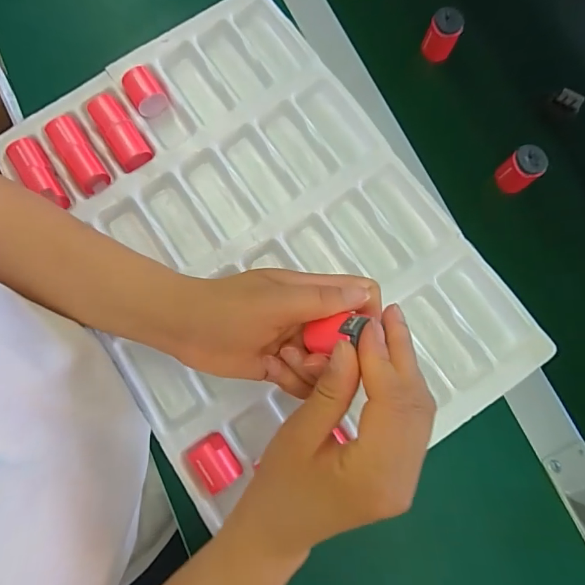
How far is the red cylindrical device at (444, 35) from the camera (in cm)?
44.1
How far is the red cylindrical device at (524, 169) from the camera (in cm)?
40.9
